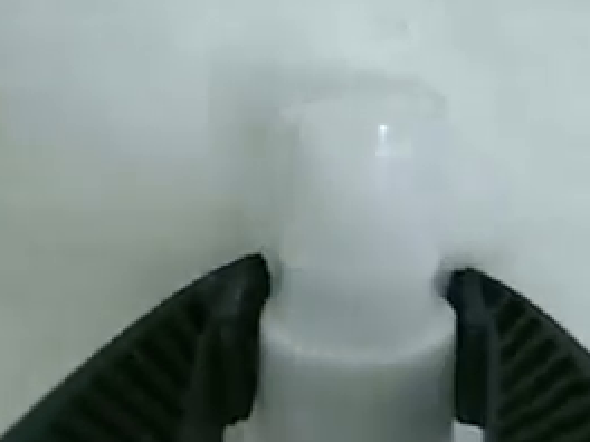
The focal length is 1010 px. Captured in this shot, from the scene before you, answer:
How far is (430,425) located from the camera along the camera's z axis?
12.5 cm

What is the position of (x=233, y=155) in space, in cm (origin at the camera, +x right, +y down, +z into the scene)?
(-0.8, -0.8, 13.0)

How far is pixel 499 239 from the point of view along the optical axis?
13.1 cm

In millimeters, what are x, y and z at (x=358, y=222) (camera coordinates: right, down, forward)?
(8, 0, 121)

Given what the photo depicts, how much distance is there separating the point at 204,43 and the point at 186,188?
0.02 metres

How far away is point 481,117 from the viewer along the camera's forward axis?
0.12 m

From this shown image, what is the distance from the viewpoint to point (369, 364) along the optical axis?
120mm

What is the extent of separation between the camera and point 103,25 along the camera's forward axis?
123mm

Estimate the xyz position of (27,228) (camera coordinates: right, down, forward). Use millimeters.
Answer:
(-36, 1, 137)

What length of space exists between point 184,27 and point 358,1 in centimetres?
2.1

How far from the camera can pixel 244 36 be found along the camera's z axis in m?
0.12

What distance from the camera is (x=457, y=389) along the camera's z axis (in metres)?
0.13

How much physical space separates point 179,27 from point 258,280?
0.109ft

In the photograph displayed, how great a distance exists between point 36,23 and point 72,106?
1.1 centimetres

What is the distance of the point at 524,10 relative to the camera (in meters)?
0.12

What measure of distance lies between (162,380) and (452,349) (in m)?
0.04

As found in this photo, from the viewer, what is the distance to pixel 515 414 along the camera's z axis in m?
0.10
